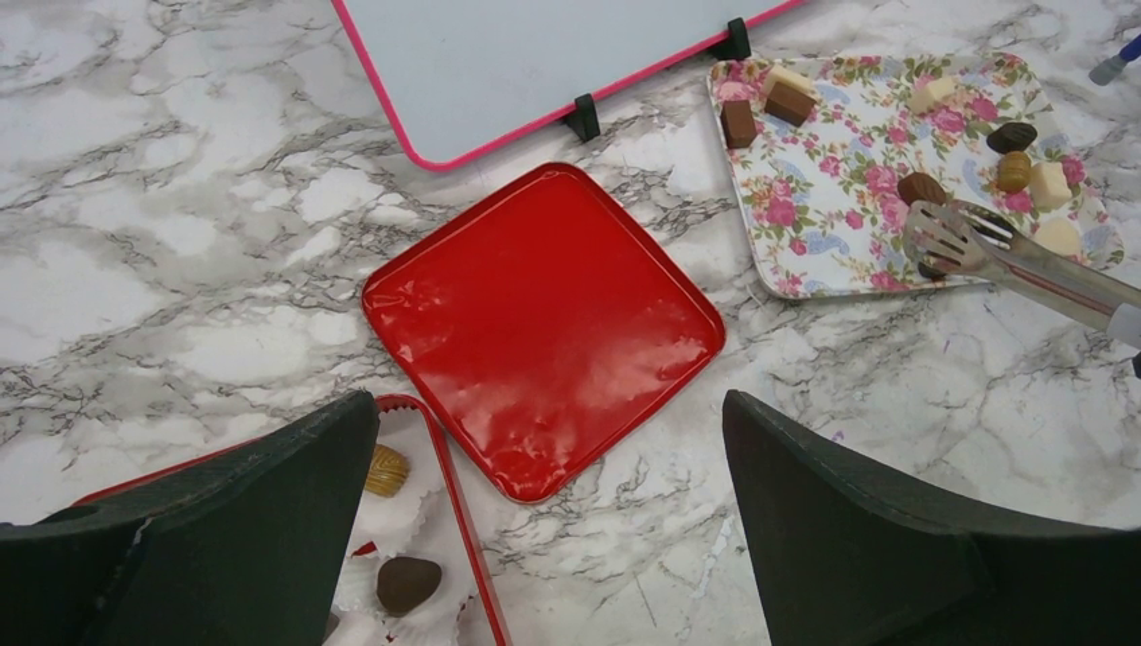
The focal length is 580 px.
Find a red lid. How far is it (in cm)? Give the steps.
Location: (548, 329)
Opposite edges: (457, 217), (630, 429)
Size in the image = sqrt((630 - 457)**2 + (429 - 217)**2) = 274 px
Physical size ~ 18.6 cm
Distance from the camera = focal length * physical size / size in the image = 580 * 18.6 / 274 = 39.4 cm
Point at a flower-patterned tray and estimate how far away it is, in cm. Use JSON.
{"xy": [818, 171], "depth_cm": 45.4}
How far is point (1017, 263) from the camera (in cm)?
34.4
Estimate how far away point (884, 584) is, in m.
0.074
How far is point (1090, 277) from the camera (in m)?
0.317
